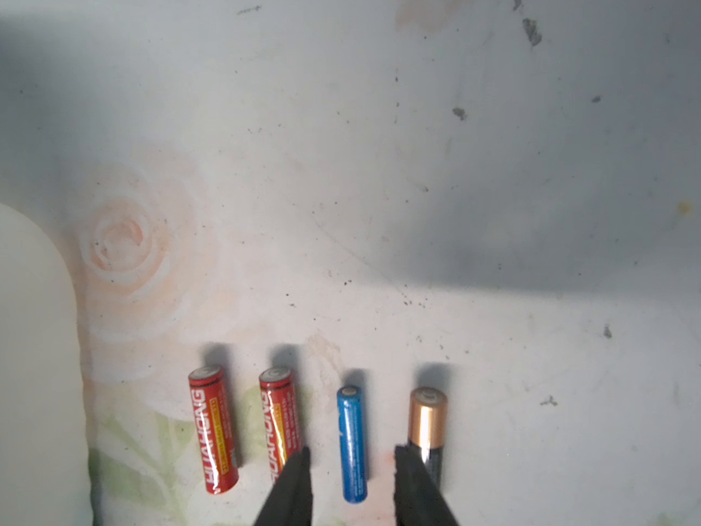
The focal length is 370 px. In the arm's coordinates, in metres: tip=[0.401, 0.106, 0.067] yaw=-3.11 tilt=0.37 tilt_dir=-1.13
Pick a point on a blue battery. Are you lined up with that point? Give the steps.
Blue battery: at (351, 412)
Spot straight below the gripper: (361, 365)
Gap right in the picture ≈ -0.002 m
Gap up in the picture ≈ -0.015 m
Picture right, in the arm's axes = (cos(yaw), sin(yaw)) = (cos(-3.11), sin(-3.11)) = (-1.000, -0.032)
Picture up, in the arm's axes = (-sin(yaw), cos(yaw)) = (0.032, -1.000)
Move = gap right * picture right + gap up * picture up = -0.002 * (-1.000, -0.032) + (-0.015) * (0.032, -1.000) = (0.002, 0.015) m
New position = tip + move = (0.401, 0.106) + (0.002, 0.015) = (0.403, 0.121) m
Length of the move = sqrt(0.002^2 + 0.015^2) = 0.015 m
Lined up (within 0.02 m)? 0.015 < 0.02, so yes
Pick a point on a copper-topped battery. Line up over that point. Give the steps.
Copper-topped battery: at (427, 416)
Spot straight below the gripper: (361, 365)
Gap right in the picture ≈ 0.026 m
Gap up in the picture ≈ -0.012 m
Picture right, in the arm's axes = (cos(yaw), sin(yaw)) = (cos(-3.11), sin(-3.11)) = (-1.000, -0.032)
Picture up, in the arm's axes = (-sin(yaw), cos(yaw)) = (0.032, -1.000)
Move = gap right * picture right + gap up * picture up = 0.026 * (-1.000, -0.032) + (-0.012) * (0.032, -1.000) = (-0.026, 0.011) m
New position = tip + move = (0.401, 0.106) + (-0.026, 0.011) = (0.375, 0.117) m
Length of the move = sqrt((-0.026)^2 + 0.011^2) = 0.028 m
Lined up to begin with (within 0.02 m)? 0.028 >= 0.02, so no
